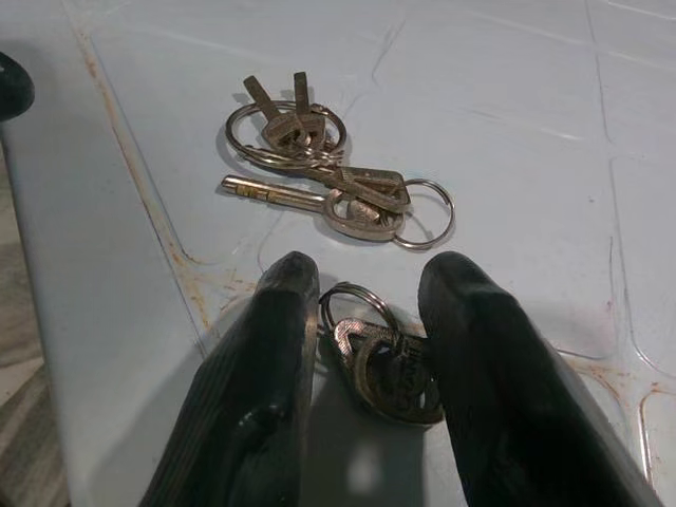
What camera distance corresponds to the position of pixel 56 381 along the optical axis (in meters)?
0.090

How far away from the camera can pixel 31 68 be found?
0.149 meters

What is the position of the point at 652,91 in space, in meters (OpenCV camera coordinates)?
(0.162, -0.081, 0.217)

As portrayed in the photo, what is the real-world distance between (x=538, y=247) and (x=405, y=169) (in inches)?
1.95

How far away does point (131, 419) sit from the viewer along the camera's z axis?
8.5cm

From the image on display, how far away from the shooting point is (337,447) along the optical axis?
0.093 metres

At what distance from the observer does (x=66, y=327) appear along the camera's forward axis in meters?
0.096

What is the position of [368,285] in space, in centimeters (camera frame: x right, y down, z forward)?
(0.9, 1.0, 11.6)

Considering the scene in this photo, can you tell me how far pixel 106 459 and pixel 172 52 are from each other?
0.148 meters

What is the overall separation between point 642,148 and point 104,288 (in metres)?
0.209

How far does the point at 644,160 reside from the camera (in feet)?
0.575

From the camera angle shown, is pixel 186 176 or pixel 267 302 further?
pixel 186 176

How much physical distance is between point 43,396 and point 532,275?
5.00 inches

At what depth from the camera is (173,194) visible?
0.406ft

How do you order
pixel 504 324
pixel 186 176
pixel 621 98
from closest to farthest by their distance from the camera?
pixel 504 324 → pixel 186 176 → pixel 621 98

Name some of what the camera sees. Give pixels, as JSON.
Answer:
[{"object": "small separate key ring", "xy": [386, 365]}]

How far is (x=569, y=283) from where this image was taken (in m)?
0.127

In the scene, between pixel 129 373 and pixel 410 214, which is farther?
pixel 410 214
